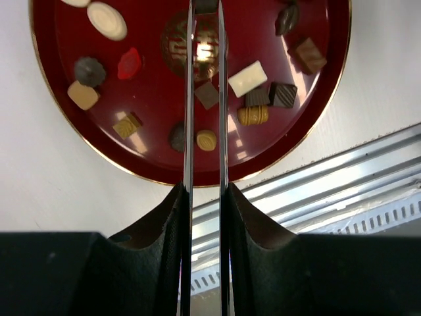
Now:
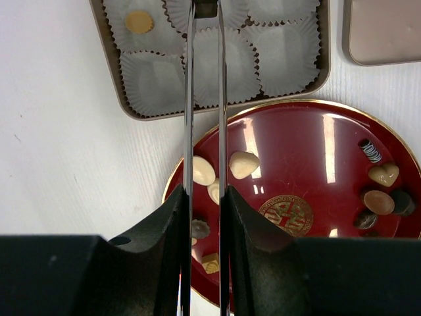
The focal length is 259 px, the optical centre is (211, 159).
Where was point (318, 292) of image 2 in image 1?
on the gripper
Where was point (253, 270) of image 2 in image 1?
on the gripper
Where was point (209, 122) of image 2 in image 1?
out of view
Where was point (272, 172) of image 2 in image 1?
out of view
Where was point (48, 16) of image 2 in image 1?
out of view
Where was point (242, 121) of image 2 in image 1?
out of view
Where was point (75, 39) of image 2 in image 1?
out of view
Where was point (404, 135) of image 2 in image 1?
out of view
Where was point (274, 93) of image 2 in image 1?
out of view
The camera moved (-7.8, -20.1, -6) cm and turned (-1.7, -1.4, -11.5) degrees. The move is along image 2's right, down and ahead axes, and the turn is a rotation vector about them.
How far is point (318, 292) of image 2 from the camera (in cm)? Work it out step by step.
Same point in image 1: it moves with the camera, so can't triangulate
Depth by eye ≈ 3.4 cm
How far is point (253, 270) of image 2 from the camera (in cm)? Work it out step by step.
Same point in image 1: it moves with the camera, so can't triangulate
Depth by eye ≈ 6.0 cm
